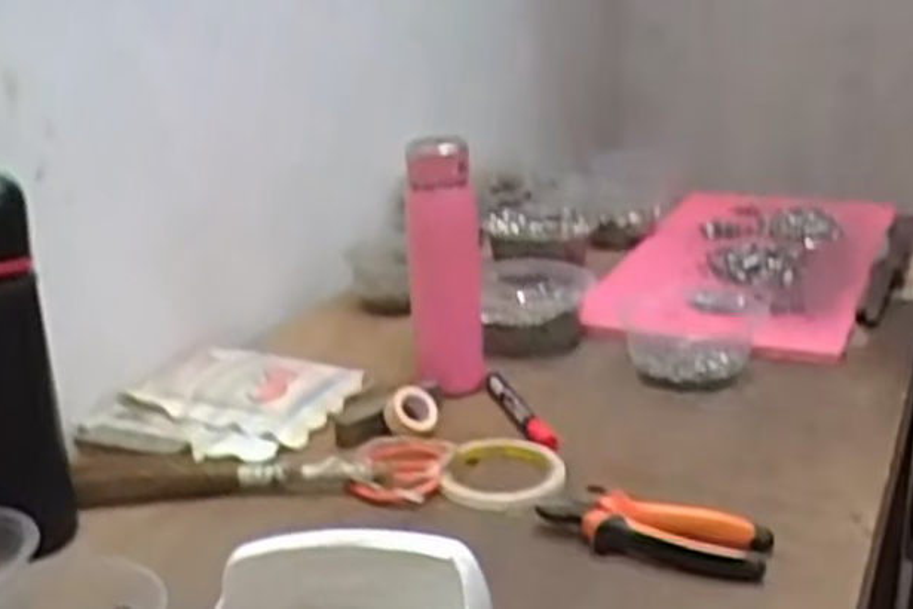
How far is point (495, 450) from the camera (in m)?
0.834
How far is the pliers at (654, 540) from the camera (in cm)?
74.6
